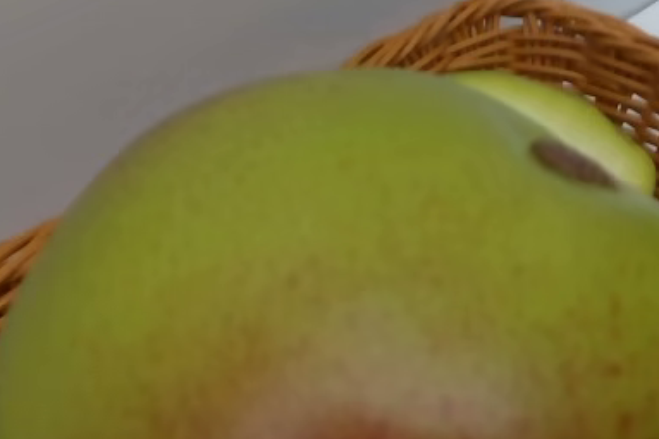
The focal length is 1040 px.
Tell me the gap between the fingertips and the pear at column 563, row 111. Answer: about 7.0 inches
